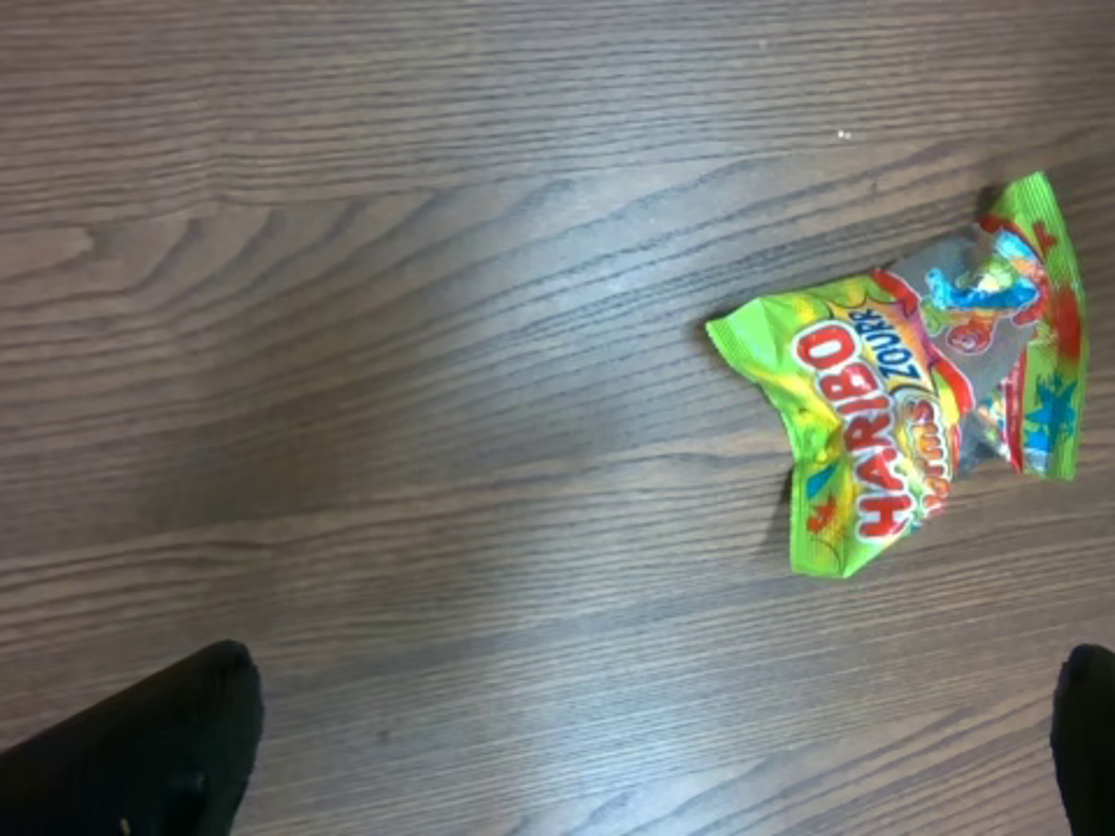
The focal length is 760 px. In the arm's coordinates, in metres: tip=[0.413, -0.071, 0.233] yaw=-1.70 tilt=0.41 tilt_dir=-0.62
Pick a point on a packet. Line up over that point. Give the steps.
Packet: pixel (909, 358)
Spot straight below the gripper: (534, 442)
Gap right in the picture: about 0.158 m
Gap up in the picture: about 0.038 m
Picture right, in the arm's axes = (cos(yaw), sin(yaw)) = (cos(-1.70), sin(-1.70)) = (-0.129, -0.992)
Picture up, in the arm's axes = (-sin(yaw), cos(yaw)) = (0.992, -0.129)
Move = gap right * picture right + gap up * picture up = 0.158 * (-0.129, -0.992) + 0.038 * (0.992, -0.129) = (0.017, -0.162) m
Target = tip + move = (0.413, -0.071) + (0.017, -0.162) = (0.430, -0.233) m
Length of the move = sqrt(0.017^2 + (-0.162)^2) = 0.163 m
Lined up before the move (within 0.02 m)? 0.163 >= 0.02, so no
